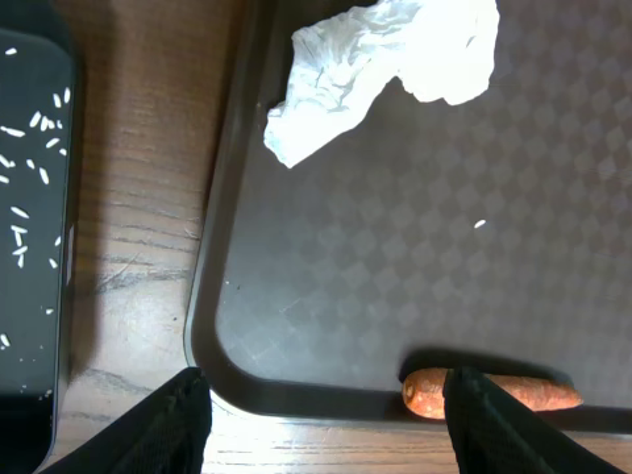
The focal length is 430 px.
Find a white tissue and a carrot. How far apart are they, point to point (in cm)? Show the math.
White tissue: pixel (421, 41), depth ≈ 17.5 cm
Carrot: pixel (541, 394), depth ≈ 25.4 cm
Difference in the image plane ≈ 19.6 cm
Depth difference = 25.4 - 17.5 = 7.9 cm
Total distance = √(difference in the image plane² + depth difference²) = √(19.6² + 7.9²) = 21.1 cm
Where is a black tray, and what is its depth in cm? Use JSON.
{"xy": [357, 290], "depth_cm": 23.0}
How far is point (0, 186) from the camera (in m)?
0.177
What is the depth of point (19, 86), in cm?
17.2
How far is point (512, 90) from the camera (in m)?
0.230
